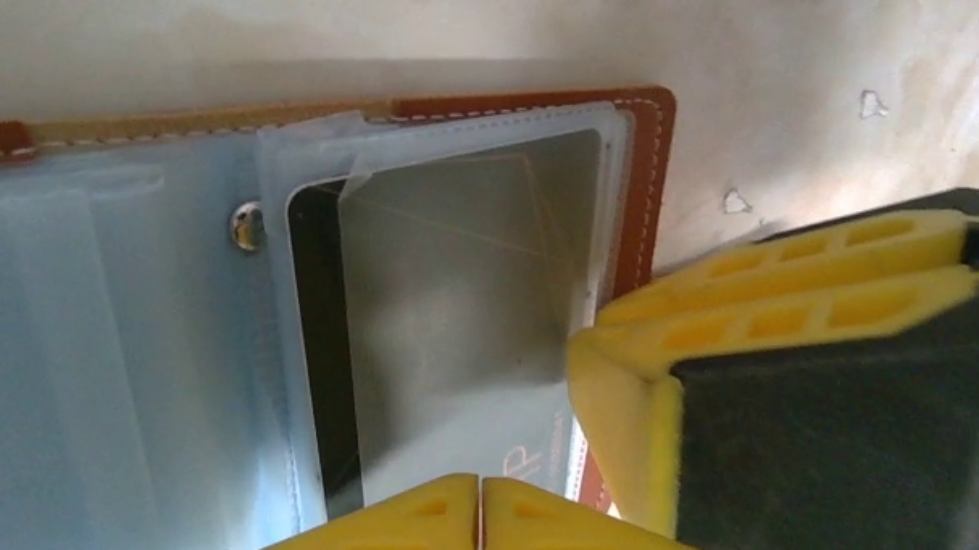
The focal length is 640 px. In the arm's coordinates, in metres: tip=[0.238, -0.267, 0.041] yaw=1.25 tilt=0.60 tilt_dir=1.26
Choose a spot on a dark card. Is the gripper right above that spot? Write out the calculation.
Dark card: pixel (320, 366)
Where the gripper would land: (423, 442)
Offset right in the picture ≈ -0.015 m
Offset up in the picture ≈ 0.021 m
Picture right, in the arm's axes = (cos(yaw), sin(yaw)) = (cos(1.25), sin(1.25)) = (0.315, 0.949)
Picture up, in the arm's axes = (-sin(yaw), cos(yaw)) = (-0.949, 0.315)
Move = offset right · picture right + offset up · picture up = -0.015 · (0.315, 0.949) + 0.021 · (-0.949, 0.315) = (-0.025, -0.008) m
New position = tip + move = (0.238, -0.267) + (-0.025, -0.008) = (0.213, -0.275) m
Distance to move = √((-0.025)² + (-0.008)²) = 0.026 m
Lined up (within 0.02 m)? 0.026 ≥ 0.02, so no
